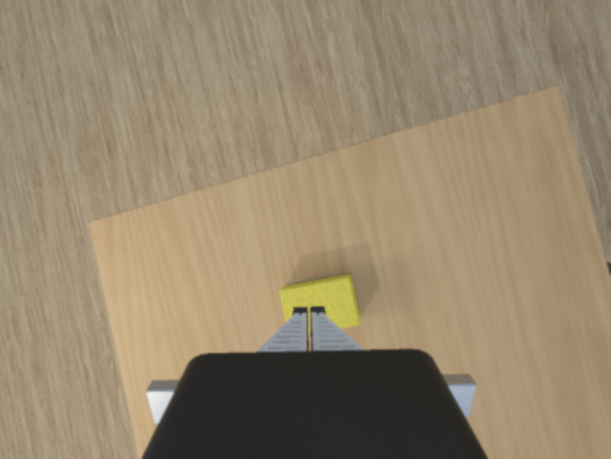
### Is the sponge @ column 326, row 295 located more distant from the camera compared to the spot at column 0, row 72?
No.

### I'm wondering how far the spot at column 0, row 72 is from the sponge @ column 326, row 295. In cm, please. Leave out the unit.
221.8

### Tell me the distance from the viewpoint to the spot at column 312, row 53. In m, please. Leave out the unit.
1.263

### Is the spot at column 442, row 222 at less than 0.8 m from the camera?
Yes.

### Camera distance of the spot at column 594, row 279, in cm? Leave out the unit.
36.6

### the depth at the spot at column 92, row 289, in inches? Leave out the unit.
59.3

